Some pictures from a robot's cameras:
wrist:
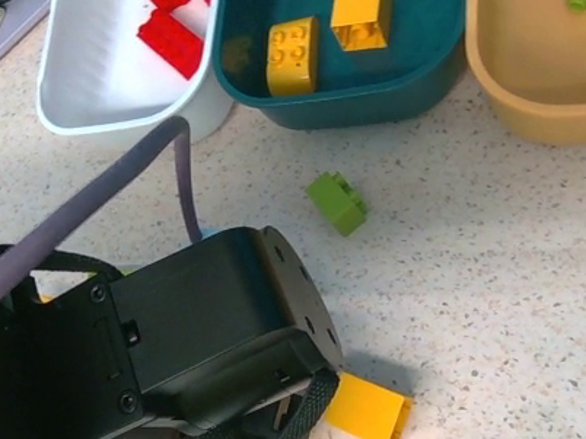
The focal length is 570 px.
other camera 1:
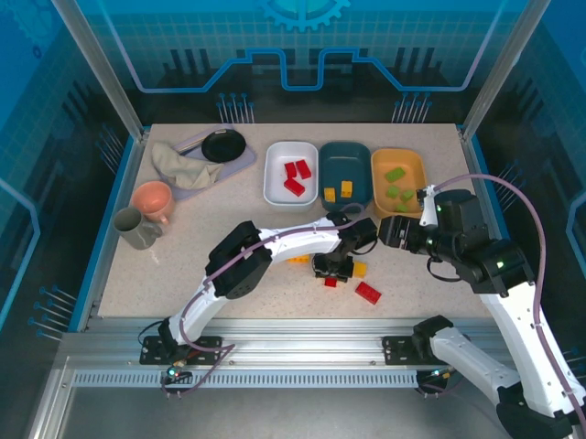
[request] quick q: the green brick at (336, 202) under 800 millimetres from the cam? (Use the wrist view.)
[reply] yes
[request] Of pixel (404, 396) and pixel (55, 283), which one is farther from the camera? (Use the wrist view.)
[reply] pixel (55, 283)
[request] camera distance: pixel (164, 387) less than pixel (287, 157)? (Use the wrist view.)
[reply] yes
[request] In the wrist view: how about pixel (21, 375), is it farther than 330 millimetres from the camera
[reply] no
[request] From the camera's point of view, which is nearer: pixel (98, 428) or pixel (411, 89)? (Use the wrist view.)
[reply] pixel (98, 428)
